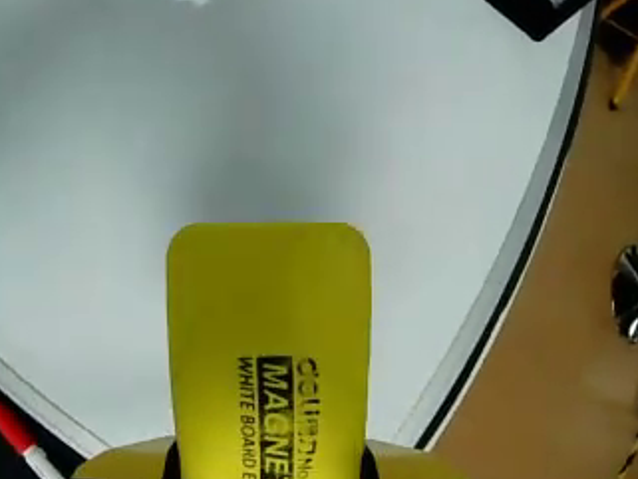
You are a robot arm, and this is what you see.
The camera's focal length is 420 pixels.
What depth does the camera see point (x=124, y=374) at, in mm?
roughly 221 mm

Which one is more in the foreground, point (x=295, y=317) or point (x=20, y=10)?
point (x=295, y=317)

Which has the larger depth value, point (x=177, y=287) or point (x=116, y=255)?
point (x=116, y=255)

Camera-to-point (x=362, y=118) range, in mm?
roughly 275 mm

